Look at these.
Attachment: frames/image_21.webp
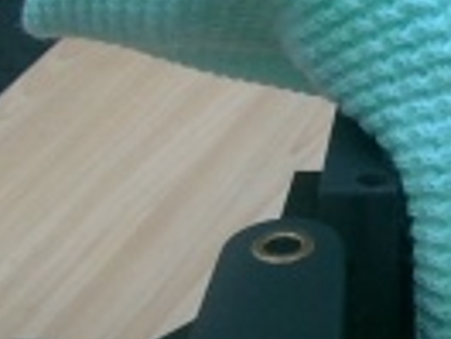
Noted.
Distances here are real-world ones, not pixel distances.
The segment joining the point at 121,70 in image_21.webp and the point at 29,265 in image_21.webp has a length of 4.7 inches.
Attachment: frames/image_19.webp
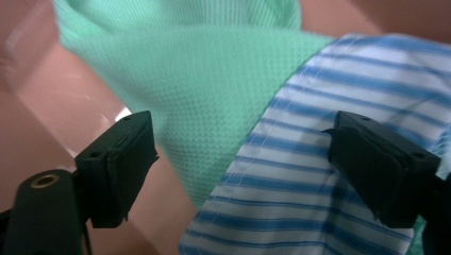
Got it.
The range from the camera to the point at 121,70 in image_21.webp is 17.4 inches.
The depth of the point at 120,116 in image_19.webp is 5.3 inches.
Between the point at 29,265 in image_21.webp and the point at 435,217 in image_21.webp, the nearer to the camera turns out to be the point at 435,217 in image_21.webp.
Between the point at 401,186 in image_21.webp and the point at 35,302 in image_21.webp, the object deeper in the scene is the point at 35,302 in image_21.webp.
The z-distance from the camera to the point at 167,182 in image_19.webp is 5.4 inches.
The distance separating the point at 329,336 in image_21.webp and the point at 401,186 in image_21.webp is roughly 1.0 inches.
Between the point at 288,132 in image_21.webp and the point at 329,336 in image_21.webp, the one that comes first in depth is the point at 329,336 in image_21.webp.
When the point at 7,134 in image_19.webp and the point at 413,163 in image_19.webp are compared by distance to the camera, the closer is the point at 413,163 in image_19.webp.
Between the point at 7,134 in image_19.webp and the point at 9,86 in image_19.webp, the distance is 1.4 inches.
